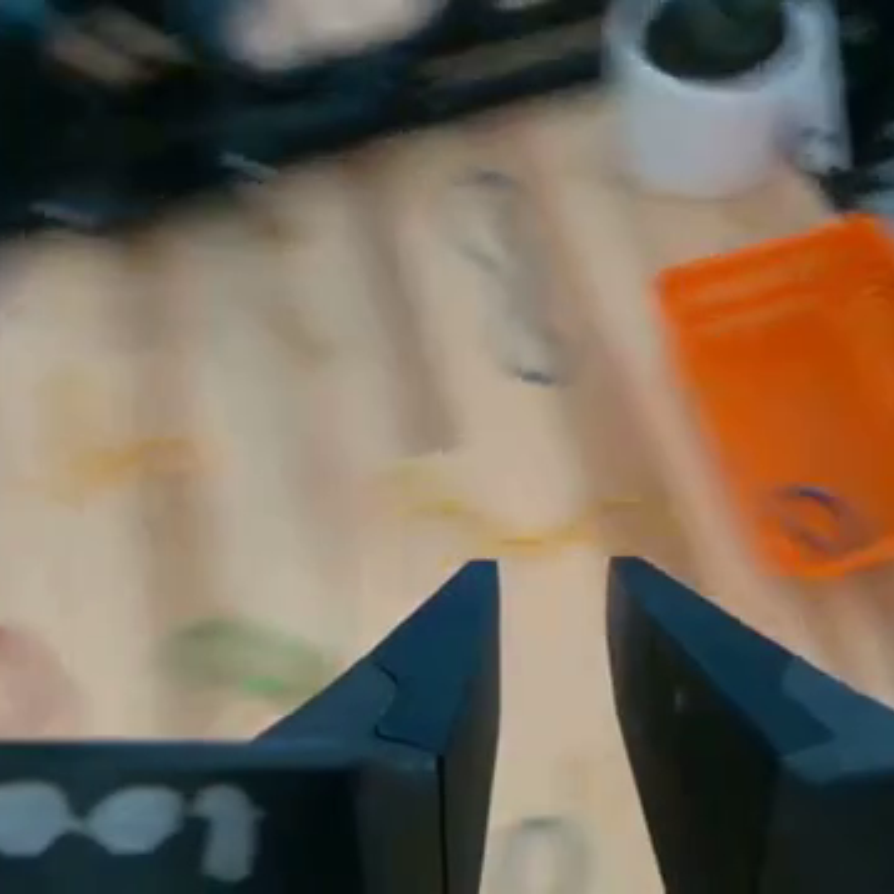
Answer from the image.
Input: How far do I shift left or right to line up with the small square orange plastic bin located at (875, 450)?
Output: Right: 7 in
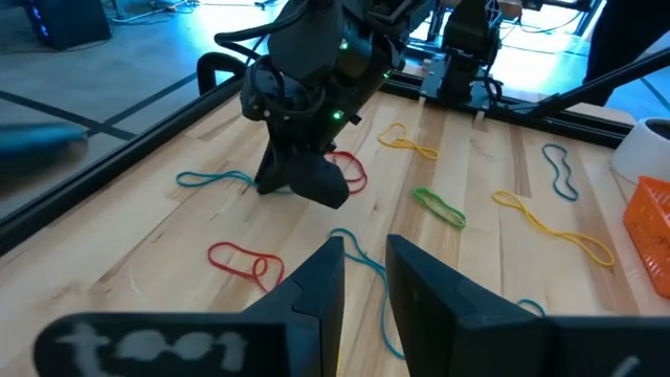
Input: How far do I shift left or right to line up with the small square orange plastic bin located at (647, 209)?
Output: Right: 14 in
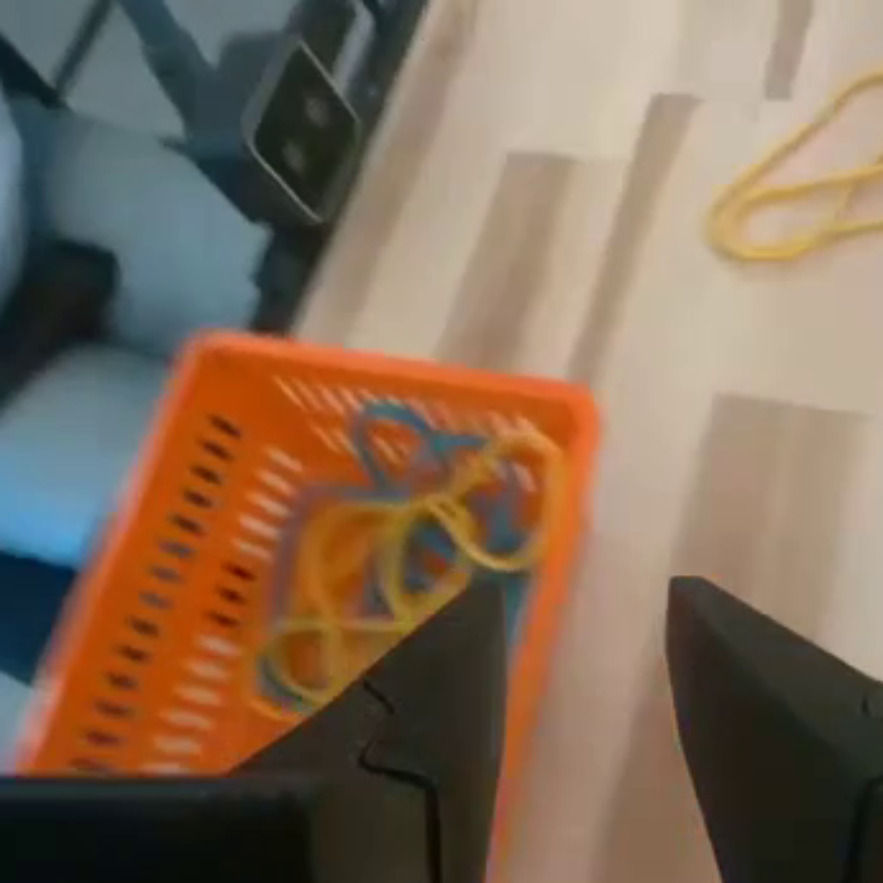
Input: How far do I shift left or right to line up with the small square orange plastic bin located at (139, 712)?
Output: Left: 4 in
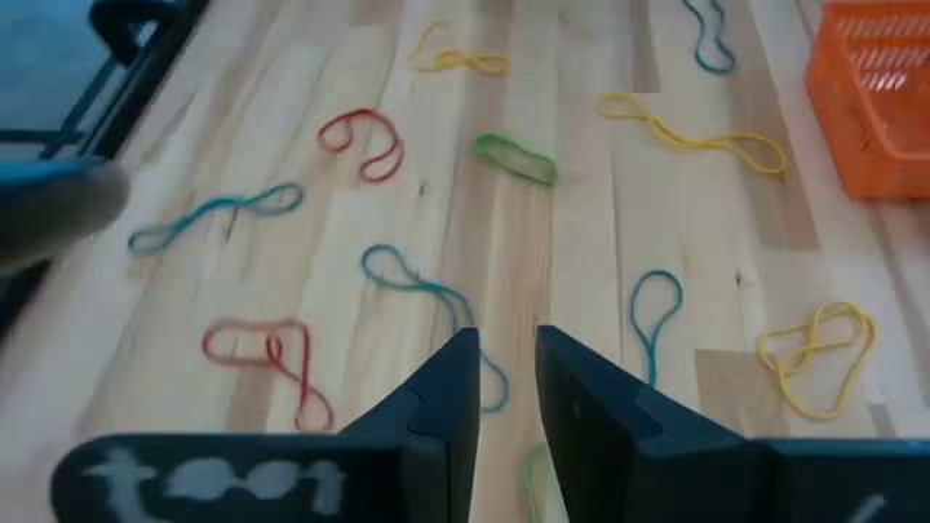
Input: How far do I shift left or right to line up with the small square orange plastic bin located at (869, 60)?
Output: Right: 12 in
